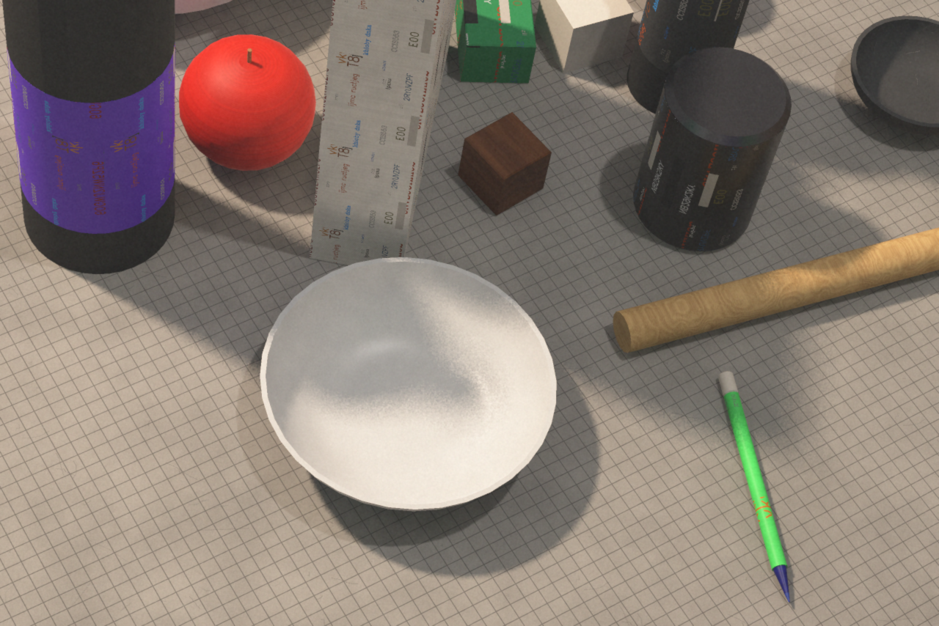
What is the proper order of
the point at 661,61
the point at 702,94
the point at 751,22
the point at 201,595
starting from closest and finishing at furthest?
the point at 201,595 → the point at 702,94 → the point at 661,61 → the point at 751,22

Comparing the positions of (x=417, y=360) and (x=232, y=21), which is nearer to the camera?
(x=417, y=360)

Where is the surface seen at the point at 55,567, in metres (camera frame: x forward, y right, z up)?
(1.115, -0.219, -0.135)

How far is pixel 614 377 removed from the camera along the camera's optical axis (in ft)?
4.014

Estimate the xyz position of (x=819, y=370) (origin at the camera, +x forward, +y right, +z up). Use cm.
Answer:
(124.3, 20.6, -3.4)

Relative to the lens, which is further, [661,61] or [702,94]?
[661,61]

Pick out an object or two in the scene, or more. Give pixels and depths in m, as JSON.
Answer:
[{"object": "can", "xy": [711, 148], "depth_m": 1.197}, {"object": "block", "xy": [504, 163], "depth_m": 1.254}]

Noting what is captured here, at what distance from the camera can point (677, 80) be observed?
3.971ft

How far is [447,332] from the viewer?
3.979 ft

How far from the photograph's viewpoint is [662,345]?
1240mm

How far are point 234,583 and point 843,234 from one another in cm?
44.2

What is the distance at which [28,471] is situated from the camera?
1145mm

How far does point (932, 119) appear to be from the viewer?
1.358m

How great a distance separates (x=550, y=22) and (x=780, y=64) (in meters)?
0.156

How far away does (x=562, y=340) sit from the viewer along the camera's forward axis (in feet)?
4.047

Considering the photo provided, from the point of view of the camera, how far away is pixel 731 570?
1161 mm

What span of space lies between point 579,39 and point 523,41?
0.038 m

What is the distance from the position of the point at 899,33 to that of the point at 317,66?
14.96 inches
